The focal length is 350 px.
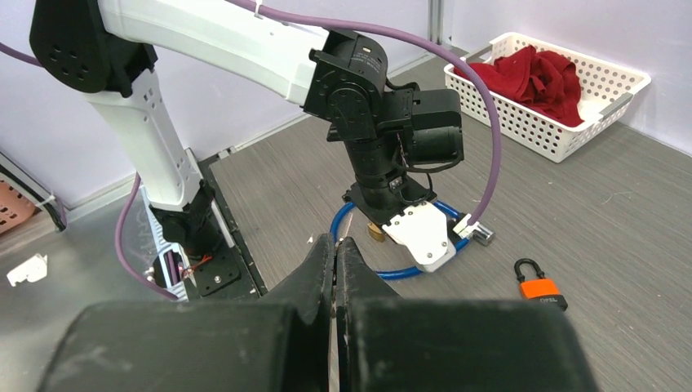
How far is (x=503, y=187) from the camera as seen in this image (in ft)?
1.979

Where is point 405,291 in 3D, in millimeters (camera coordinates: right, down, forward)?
(93, 131, 512)

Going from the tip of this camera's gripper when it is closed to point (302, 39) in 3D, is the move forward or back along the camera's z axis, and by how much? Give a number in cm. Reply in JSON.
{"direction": "forward", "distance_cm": 13.9}

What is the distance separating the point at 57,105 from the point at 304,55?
613mm

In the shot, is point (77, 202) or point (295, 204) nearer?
point (295, 204)

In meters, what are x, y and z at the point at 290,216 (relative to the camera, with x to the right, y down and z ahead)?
(-0.094, 0.030, 0.643)

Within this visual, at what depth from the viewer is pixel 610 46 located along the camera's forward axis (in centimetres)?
63.4

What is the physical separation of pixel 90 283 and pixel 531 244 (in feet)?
2.413

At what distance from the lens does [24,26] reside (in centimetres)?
54.4

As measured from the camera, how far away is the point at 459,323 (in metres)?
0.033

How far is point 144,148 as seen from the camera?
1.359 ft

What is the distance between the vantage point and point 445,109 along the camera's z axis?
318mm

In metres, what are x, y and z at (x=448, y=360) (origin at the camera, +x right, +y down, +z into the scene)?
(0.009, 0.014, 0.031)

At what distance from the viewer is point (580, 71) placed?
0.687 metres

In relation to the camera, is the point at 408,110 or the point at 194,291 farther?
the point at 194,291

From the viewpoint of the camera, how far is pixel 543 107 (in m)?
0.669

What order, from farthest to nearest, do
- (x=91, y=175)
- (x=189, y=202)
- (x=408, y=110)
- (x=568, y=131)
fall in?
(x=91, y=175) → (x=568, y=131) → (x=189, y=202) → (x=408, y=110)

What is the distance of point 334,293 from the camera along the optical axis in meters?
0.087

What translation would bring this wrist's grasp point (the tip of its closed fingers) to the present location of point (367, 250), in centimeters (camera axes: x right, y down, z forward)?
(4.5, 6.2, 41.8)

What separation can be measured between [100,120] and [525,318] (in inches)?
33.29

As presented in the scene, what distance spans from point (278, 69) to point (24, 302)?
65.9 cm

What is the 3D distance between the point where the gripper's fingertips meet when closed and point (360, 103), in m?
0.182

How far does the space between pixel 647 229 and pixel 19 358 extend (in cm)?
96.7

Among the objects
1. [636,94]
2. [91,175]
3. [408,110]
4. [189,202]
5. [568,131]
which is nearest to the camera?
[408,110]

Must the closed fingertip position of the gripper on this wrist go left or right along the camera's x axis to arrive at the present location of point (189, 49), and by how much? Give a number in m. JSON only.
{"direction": "left", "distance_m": 0.128}

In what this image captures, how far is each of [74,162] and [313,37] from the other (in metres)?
0.679

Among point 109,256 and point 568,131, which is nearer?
point 568,131
